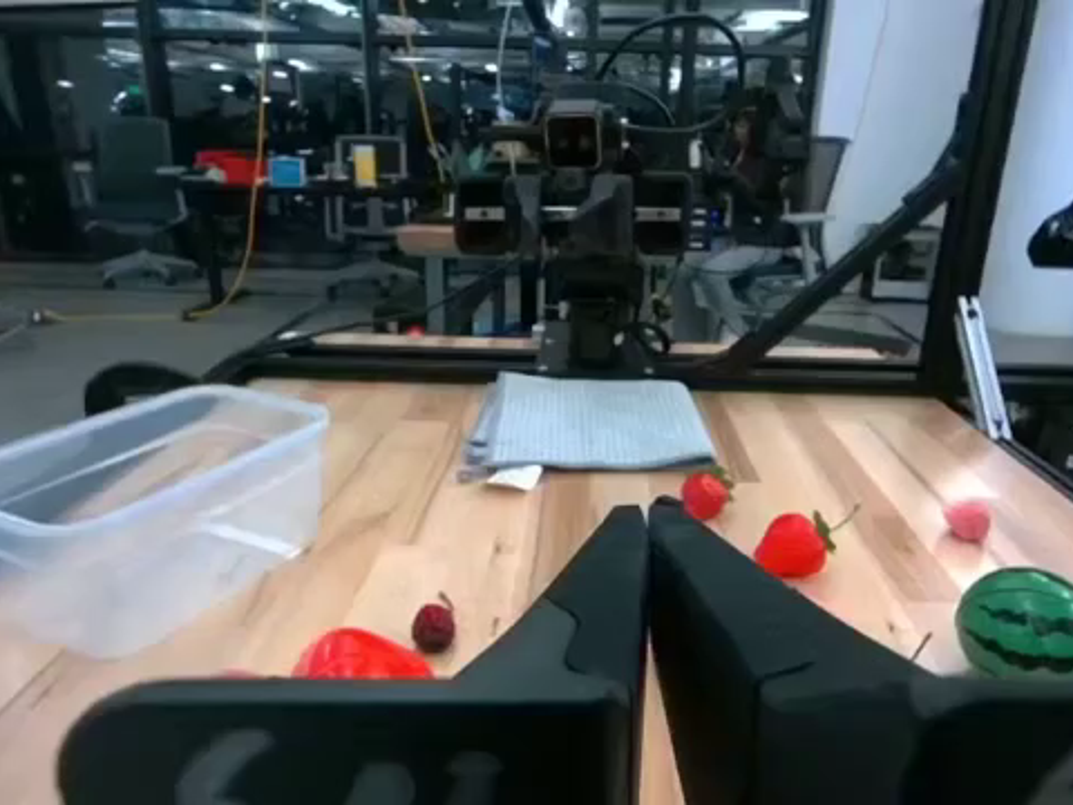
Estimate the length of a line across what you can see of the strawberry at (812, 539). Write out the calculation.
Real size ≈ 3.6 cm
Edge pixels: (777, 519), (832, 551)
Apparent size = √((832 - 777)² + (551 - 519)²) = 64 px
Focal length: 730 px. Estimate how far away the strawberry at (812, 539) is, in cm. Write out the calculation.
Distance from the camera = focal length × real size / apparent size = 730 × 3.6 / 64 = 41.1 cm
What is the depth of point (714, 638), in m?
0.070
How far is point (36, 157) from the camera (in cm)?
454.8
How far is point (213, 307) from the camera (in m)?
4.462
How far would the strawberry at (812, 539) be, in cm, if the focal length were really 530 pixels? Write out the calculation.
Distance from the camera = focal length × real size / apparent size = 530 × 3.6 / 64 = 29.8 cm
